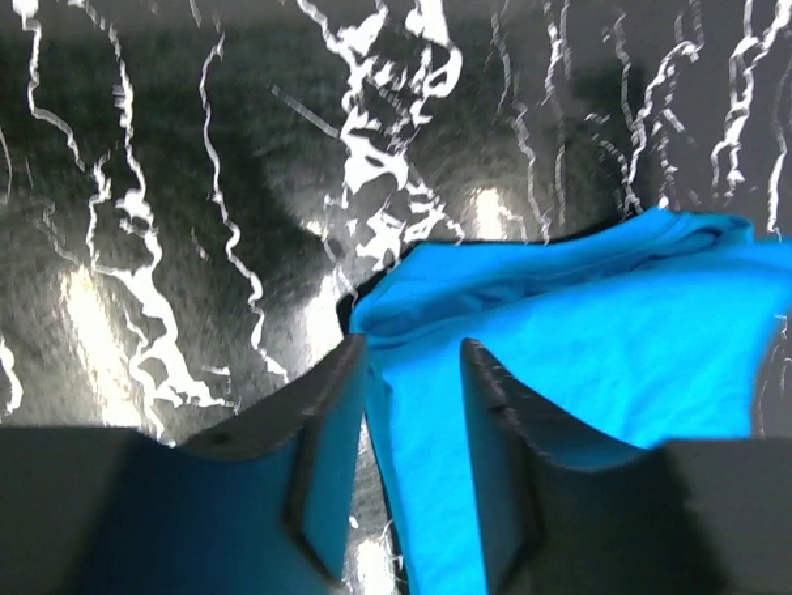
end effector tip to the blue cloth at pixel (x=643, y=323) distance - 15 cm
